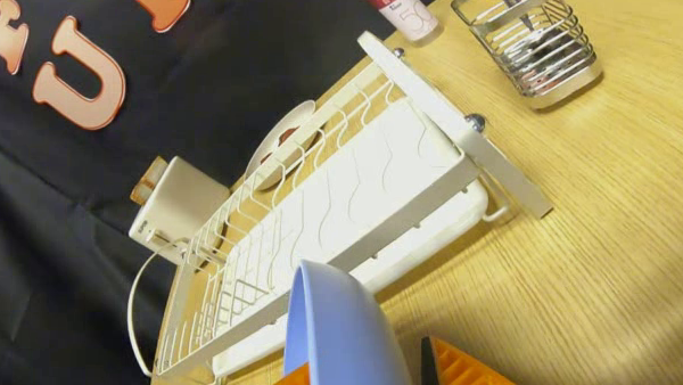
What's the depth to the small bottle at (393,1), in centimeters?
The small bottle at (393,1) sits about 43.8 centimeters away.
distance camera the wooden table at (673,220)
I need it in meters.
I'd estimate 0.141 meters.
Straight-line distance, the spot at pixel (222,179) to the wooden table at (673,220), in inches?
Estimated: 36.3 inches.
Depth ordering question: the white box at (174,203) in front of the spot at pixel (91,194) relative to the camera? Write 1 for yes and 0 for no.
1
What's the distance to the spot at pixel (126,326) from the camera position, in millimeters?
781 millimeters, roughly.
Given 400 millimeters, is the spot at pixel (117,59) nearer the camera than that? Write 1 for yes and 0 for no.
0
